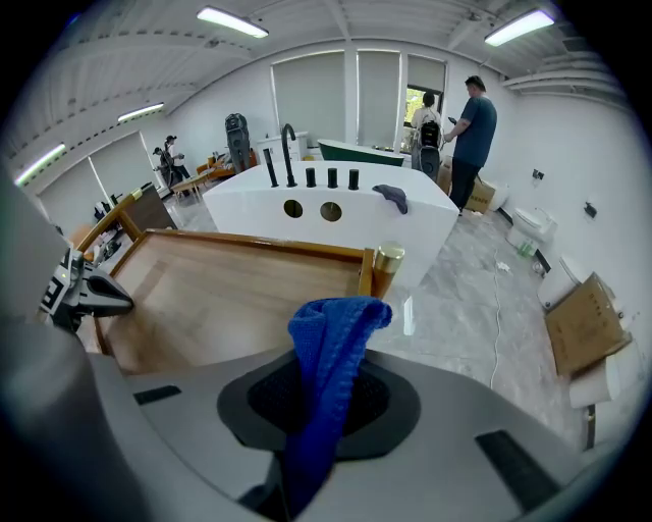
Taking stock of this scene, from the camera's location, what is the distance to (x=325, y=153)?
193.7 cm

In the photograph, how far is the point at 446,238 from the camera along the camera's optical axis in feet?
2.07

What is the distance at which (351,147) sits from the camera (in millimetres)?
1881

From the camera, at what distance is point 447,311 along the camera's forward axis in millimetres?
816

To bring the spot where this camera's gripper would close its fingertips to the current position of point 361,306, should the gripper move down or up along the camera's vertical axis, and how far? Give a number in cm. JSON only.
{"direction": "up", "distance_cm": 3.3}

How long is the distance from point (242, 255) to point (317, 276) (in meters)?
0.12

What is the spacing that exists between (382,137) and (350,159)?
172.7 centimetres

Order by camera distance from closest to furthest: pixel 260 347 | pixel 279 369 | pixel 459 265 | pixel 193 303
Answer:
pixel 279 369
pixel 260 347
pixel 193 303
pixel 459 265

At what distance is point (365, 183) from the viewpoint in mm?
707

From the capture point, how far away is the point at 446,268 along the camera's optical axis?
3.465 ft

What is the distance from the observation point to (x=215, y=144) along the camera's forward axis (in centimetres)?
300.2

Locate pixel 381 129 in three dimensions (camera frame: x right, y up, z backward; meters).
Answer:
(1.227, 2.908, -2.445)

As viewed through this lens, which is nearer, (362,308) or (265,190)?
(362,308)

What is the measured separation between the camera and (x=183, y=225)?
1840 millimetres

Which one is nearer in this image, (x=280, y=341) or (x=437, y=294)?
(x=280, y=341)

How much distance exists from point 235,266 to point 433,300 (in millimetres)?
1109

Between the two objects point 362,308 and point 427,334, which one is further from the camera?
point 427,334

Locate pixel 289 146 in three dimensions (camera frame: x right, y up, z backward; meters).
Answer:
(-0.655, 2.500, -2.602)

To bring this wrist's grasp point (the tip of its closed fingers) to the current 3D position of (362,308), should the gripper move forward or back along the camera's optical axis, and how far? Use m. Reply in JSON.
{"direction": "back", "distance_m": 0.025}

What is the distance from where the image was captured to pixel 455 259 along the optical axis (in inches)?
44.16

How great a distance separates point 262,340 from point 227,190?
3.397 feet

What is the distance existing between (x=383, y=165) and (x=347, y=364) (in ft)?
4.36

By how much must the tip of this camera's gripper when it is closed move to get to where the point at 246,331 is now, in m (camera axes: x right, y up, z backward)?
(-0.070, -0.009, -0.036)

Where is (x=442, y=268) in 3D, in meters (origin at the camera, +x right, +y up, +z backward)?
(0.963, 0.012, -1.058)

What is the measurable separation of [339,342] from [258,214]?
952 millimetres

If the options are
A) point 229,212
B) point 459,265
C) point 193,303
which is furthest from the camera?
point 459,265

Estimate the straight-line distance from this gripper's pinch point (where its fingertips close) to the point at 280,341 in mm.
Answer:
44
